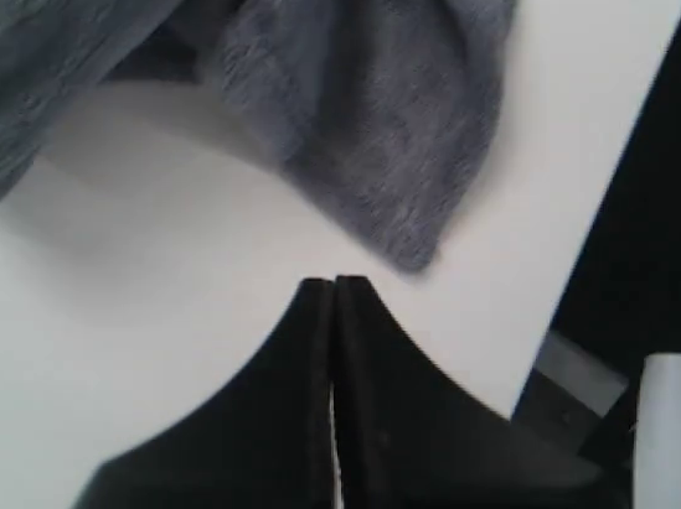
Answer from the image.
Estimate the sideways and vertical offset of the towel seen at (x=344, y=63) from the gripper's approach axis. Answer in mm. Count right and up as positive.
4, 32
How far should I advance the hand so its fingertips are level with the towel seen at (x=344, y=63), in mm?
144
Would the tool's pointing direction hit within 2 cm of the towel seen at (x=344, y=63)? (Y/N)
N.
